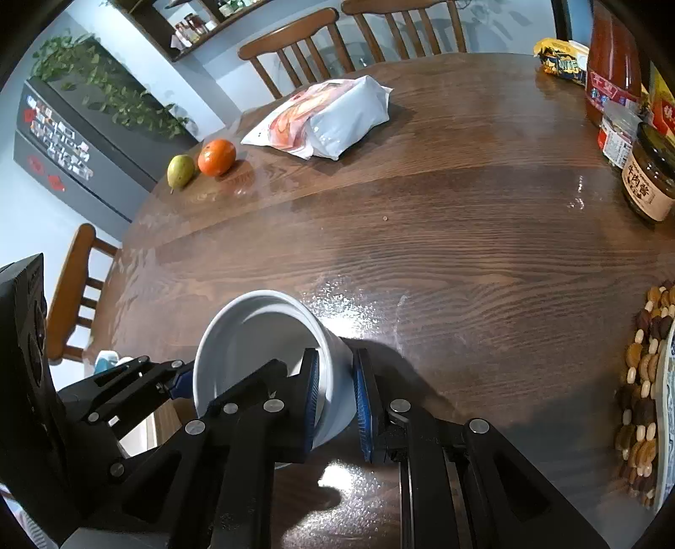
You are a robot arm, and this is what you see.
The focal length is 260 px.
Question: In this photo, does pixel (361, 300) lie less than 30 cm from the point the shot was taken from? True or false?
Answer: True

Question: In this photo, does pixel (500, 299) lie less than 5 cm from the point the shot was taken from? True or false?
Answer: False

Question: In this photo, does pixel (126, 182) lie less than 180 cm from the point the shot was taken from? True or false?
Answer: True

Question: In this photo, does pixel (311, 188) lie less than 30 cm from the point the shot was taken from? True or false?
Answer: True

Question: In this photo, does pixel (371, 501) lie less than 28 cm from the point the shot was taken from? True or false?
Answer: True

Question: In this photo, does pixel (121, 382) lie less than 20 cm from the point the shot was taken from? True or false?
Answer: True

